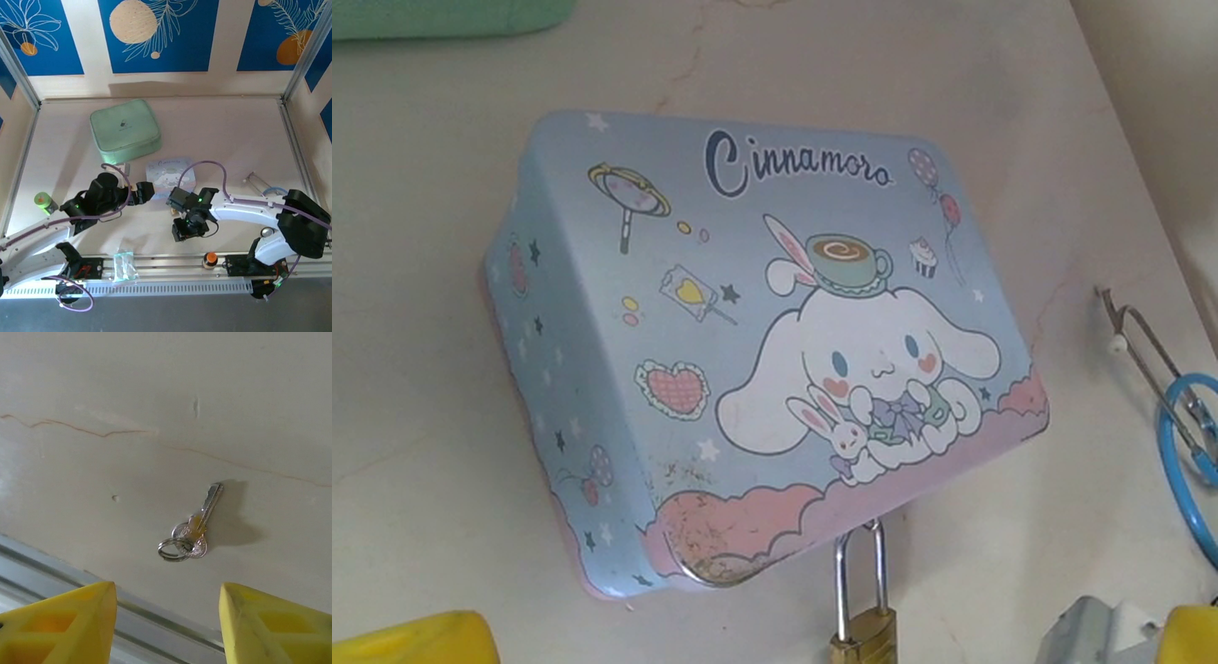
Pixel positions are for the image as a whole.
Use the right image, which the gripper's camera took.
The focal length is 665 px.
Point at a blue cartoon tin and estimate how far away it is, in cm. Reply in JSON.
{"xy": [762, 347], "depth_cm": 18.5}
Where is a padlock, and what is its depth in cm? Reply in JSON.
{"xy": [864, 649], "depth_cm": 23.9}
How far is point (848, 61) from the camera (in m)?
0.389
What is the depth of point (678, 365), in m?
0.167
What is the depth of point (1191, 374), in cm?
50.2
